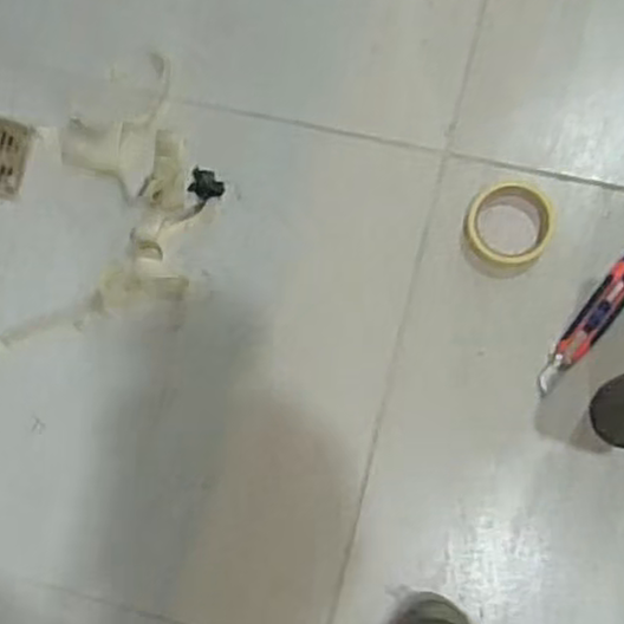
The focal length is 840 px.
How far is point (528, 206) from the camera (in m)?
0.933
